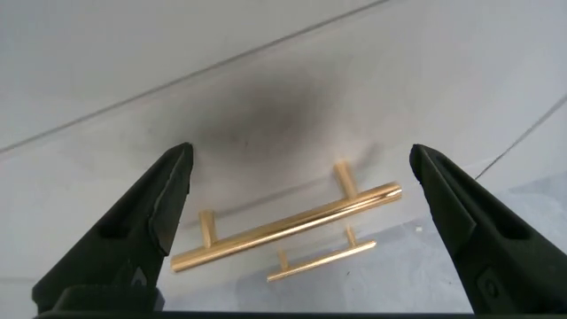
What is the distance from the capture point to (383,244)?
0.600 meters

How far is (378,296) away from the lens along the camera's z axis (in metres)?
0.570

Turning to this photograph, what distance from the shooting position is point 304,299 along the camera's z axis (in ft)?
1.969

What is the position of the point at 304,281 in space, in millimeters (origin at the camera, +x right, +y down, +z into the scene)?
(48, 259, 613)

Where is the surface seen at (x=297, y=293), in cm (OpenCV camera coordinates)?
(3.2, 28.3, 60.7)

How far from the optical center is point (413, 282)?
0.564 m

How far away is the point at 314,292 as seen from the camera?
600 mm

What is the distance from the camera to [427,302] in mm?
547

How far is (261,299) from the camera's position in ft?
2.029

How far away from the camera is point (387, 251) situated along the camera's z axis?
23.46 inches

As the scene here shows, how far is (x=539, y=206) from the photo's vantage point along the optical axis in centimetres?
56.1
